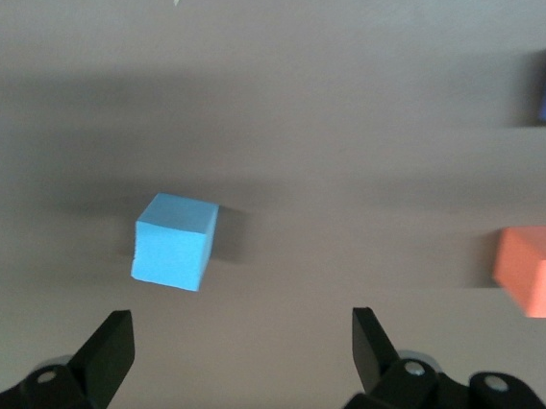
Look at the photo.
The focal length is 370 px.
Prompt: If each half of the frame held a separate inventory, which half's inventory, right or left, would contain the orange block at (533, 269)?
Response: right

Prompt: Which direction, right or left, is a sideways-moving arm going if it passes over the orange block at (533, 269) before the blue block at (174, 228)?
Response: left

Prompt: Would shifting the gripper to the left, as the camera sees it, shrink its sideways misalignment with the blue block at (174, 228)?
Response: yes

